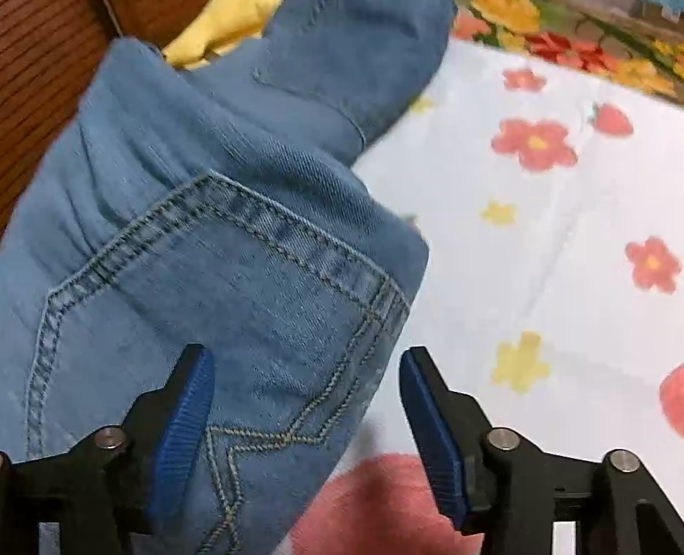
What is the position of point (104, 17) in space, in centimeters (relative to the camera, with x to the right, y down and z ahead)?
(-36.4, -40.4, 51.0)

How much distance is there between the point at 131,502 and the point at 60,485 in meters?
0.017

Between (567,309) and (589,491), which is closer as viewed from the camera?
(589,491)

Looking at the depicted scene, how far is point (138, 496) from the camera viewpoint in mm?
62

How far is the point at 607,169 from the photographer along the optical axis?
0.808ft

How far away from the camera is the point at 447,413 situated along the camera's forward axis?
9.1cm

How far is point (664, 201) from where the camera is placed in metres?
0.228

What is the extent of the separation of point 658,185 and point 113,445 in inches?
12.73

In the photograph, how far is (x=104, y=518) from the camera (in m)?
0.053

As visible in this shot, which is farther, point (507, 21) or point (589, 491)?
point (507, 21)

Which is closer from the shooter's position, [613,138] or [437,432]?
[437,432]

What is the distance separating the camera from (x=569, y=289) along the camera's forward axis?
211 millimetres

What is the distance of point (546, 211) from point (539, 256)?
0.108 feet

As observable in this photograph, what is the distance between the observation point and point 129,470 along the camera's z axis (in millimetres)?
67

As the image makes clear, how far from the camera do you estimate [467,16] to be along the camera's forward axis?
0.931 m

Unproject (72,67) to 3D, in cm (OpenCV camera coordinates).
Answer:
(-40.6, -31.8, 51.0)

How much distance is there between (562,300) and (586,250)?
0.038 m

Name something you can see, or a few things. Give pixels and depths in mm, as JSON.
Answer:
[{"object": "strawberry-print sheet", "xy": [623, 260], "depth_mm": 215}]
